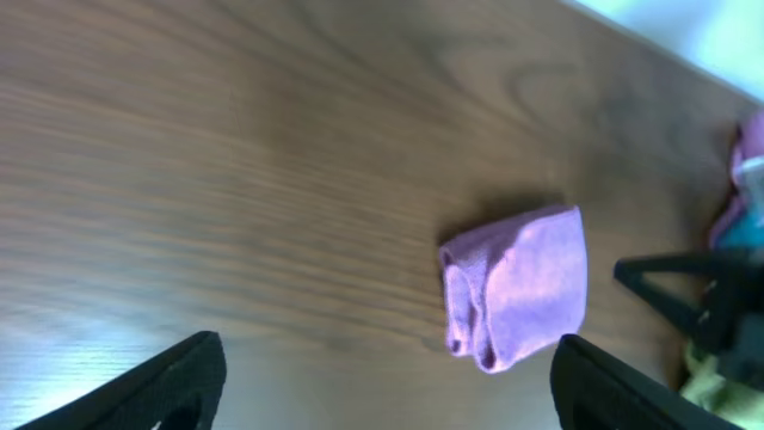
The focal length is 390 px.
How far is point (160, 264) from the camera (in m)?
0.240
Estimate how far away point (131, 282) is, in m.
0.234
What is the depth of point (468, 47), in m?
0.333
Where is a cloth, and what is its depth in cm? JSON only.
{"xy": [513, 263], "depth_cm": 29.6}
